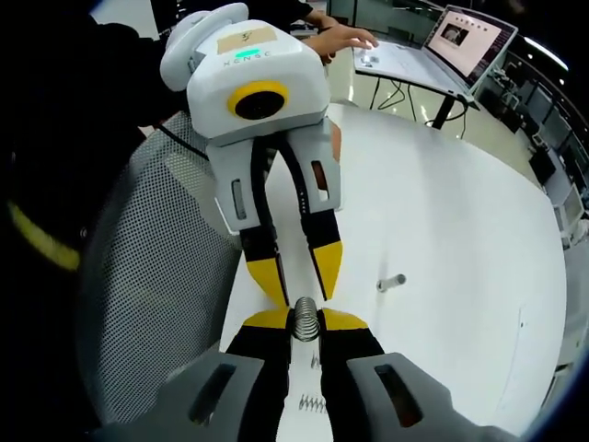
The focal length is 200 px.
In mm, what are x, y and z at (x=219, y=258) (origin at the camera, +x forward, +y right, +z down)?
(245, -112, 46)

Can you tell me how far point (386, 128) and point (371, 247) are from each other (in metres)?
0.285

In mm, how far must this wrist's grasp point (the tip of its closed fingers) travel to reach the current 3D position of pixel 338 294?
116

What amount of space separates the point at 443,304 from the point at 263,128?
0.307 m

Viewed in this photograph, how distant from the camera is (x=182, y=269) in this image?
0.196m

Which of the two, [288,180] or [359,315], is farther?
[288,180]

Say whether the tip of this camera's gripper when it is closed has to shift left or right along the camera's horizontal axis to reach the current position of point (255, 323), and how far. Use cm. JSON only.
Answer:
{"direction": "left", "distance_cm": 2.7}

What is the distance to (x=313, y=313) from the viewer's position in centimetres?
11.5

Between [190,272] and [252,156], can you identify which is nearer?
[252,156]

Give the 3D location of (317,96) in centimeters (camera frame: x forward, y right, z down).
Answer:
(7.9, 0.8, -6.2)

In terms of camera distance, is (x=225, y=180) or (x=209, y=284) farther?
(x=209, y=284)

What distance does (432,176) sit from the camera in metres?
0.310

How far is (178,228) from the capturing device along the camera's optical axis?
190 millimetres

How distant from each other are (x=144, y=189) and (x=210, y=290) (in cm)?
15.5

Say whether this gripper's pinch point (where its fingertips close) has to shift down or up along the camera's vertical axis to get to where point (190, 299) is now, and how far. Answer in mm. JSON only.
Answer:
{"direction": "down", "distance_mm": 32}

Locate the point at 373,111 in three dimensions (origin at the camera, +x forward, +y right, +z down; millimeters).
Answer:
(398, 175, -276)

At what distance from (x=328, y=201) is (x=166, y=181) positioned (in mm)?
173

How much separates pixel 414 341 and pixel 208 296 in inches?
11.24

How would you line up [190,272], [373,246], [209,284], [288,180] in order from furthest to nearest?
[288,180] > [373,246] > [209,284] > [190,272]

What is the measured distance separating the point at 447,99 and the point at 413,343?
0.641m

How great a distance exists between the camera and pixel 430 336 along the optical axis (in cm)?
19.5

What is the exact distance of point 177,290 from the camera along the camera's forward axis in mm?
187

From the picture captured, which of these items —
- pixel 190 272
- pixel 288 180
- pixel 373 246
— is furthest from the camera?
pixel 288 180

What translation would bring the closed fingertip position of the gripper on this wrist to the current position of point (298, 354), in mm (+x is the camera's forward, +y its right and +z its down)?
(74, -8, 95)

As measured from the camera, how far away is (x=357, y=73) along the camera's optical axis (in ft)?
0.884

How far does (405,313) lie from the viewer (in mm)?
214

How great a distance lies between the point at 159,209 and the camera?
6.64 inches
